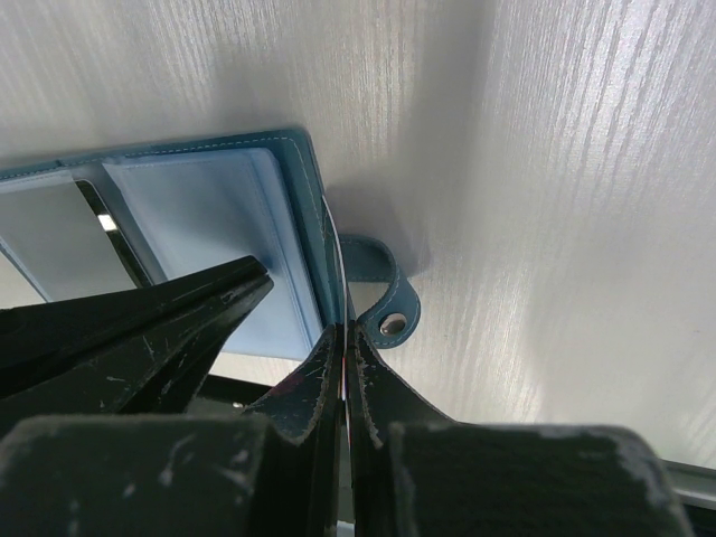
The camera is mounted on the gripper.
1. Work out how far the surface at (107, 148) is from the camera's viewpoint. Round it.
6 inches, roughly.
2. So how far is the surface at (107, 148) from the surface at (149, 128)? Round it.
Estimated: 1 inch.
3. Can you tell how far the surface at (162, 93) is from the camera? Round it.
The depth is 6 inches.
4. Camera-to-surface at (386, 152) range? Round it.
I'd say 5 inches.
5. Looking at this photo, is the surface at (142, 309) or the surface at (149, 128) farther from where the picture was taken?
The surface at (149, 128) is deeper.
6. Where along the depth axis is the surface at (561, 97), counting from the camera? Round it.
It's roughly 4 inches from the lens.
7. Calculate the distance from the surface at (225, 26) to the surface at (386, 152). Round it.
Best guess: 2 inches.
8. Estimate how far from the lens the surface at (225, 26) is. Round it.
Somewhere near 5 inches.
